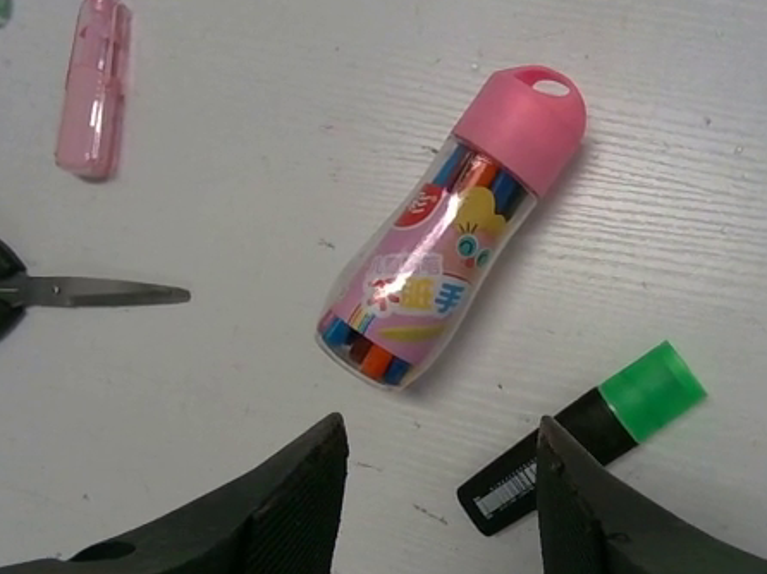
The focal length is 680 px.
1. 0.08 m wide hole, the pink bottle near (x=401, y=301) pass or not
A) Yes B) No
A
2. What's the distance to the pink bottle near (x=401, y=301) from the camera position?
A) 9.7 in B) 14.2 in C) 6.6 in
A
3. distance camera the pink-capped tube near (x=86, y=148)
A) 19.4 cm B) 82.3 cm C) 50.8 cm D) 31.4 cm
D
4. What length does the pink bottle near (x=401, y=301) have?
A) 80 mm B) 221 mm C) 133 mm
C
